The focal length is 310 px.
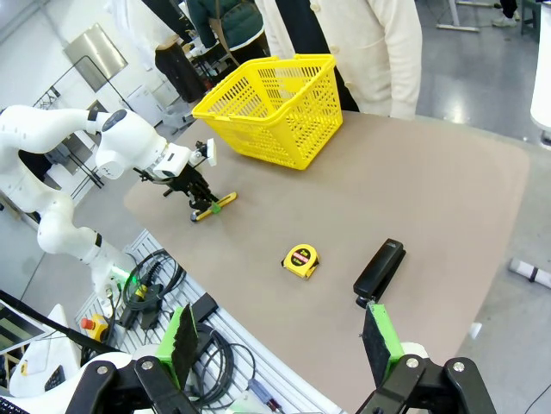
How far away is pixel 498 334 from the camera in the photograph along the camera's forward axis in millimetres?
941

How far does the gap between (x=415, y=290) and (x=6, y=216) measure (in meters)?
4.73

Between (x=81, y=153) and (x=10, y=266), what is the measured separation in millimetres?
1994

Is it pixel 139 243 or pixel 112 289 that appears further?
pixel 139 243

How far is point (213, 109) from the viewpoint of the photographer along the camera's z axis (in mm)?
851

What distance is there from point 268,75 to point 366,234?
55.9cm

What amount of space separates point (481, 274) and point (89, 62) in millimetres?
4614

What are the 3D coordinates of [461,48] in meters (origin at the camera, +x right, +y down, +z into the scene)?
(1.740, -1.539, 2.260)

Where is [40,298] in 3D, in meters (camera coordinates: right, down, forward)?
(-2.990, 1.075, 3.078)

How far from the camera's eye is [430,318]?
0.42 metres

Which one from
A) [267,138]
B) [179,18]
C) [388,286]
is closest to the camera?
[388,286]

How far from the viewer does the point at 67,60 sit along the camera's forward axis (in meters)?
3.16

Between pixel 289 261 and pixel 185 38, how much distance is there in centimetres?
257.1

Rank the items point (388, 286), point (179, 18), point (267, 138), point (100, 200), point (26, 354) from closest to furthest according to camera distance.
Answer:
1. point (388, 286)
2. point (267, 138)
3. point (26, 354)
4. point (179, 18)
5. point (100, 200)

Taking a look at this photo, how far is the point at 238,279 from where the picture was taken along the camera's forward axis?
638mm

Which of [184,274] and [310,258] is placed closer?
[310,258]

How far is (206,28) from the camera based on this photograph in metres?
1.84

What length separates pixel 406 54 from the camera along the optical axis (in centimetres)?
66.5

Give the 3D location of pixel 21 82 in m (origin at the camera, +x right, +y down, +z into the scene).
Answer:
(-3.270, -1.693, 2.794)

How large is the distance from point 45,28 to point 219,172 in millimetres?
4088

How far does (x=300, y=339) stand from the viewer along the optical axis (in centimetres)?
49.7

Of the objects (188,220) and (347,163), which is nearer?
(347,163)

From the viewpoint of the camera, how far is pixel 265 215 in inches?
28.24
